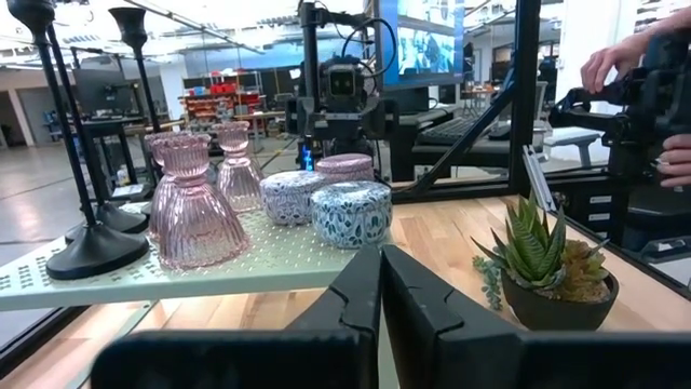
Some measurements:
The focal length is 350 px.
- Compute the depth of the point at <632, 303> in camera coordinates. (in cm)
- about 41.5 cm
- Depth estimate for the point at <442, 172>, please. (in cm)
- about 80.1 cm
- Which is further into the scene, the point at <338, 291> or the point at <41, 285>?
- the point at <41, 285>
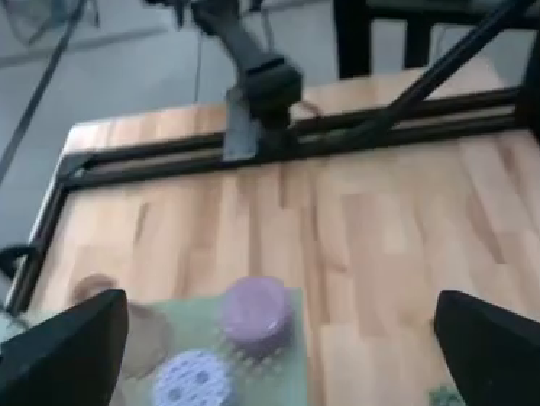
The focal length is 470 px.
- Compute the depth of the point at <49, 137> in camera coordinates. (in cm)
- about 236.7 cm
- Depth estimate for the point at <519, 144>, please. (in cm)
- about 68.9 cm
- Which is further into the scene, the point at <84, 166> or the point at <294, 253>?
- the point at <84, 166>
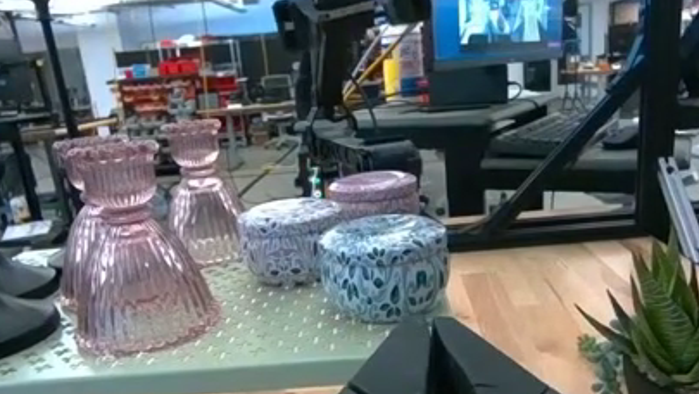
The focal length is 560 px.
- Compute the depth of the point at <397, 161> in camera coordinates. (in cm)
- about 75.4 cm
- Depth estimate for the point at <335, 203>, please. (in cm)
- about 33.4 cm
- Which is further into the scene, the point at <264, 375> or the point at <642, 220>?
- the point at <642, 220>
